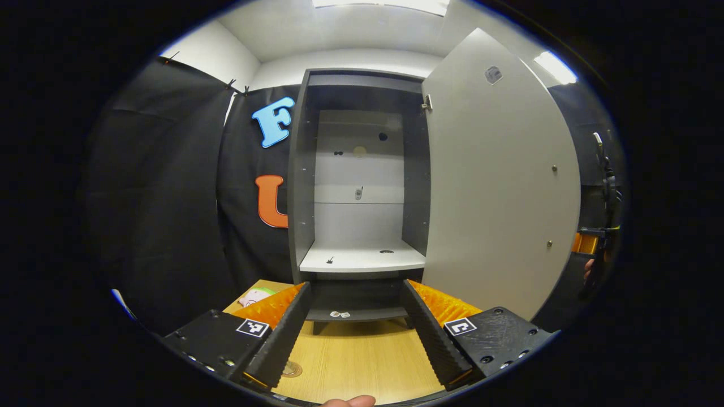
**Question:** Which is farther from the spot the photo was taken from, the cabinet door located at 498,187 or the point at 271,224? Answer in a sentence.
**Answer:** Between the cabinet door located at 498,187 and the point at 271,224, the one lying at greater depth is the point at 271,224.

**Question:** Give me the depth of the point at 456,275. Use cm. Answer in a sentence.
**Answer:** The z-distance from the camera to the point at 456,275 is 30.3 centimeters.

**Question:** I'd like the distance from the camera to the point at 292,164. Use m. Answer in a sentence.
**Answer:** The z-distance from the camera to the point at 292,164 is 0.376 meters.

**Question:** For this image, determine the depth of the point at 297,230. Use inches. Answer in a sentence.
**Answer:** Measured from the camera, the point at 297,230 is 16.3 inches away.

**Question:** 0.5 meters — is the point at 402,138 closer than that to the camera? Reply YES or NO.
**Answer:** NO

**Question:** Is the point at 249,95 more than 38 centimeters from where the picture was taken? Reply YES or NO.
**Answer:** YES

